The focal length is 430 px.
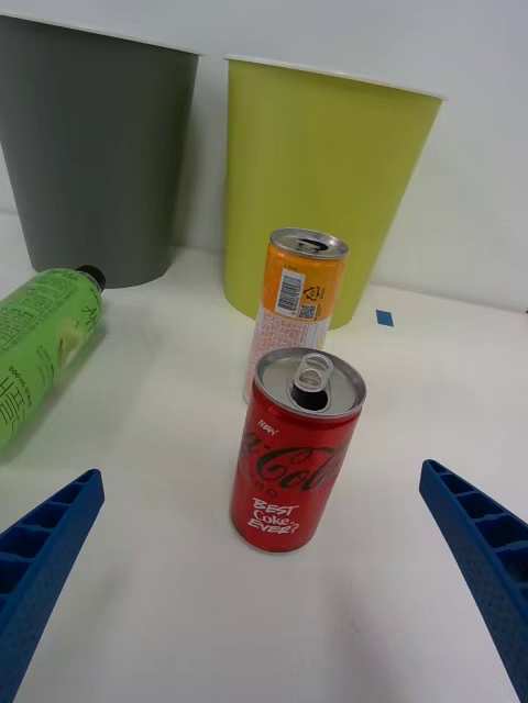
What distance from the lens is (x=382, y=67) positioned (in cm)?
45.7

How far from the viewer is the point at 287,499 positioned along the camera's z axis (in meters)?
0.21

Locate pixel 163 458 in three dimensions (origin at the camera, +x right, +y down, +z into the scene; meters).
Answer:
(-0.065, 0.070, 0.283)

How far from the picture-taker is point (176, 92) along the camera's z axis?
39.2 centimetres

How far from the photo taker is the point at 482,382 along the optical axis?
427 millimetres

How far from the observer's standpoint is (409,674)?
0.649 ft

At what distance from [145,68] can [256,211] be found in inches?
5.80

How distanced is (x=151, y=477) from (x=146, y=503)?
2.0 cm

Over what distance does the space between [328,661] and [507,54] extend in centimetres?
55.8

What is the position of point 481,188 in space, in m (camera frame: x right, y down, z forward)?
(0.263, -0.198, 0.514)

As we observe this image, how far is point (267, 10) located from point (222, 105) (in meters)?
0.10

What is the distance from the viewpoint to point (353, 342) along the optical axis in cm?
45.6

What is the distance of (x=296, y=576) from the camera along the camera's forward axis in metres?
0.23

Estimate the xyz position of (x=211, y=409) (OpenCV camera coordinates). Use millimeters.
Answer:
(-39, 44, 331)

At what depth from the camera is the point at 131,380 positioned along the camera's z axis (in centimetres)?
34.3

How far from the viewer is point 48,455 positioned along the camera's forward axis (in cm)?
26.9

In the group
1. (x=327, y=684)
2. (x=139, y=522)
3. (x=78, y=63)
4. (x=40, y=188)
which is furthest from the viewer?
(x=40, y=188)

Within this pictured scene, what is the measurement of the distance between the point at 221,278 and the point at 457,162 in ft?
1.02

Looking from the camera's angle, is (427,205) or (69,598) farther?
(427,205)

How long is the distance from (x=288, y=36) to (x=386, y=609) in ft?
1.72

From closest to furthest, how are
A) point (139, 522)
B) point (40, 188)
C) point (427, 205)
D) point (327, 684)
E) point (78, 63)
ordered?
point (327, 684)
point (139, 522)
point (78, 63)
point (40, 188)
point (427, 205)

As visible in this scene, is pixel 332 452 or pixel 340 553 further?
pixel 340 553

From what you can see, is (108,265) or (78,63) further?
(108,265)
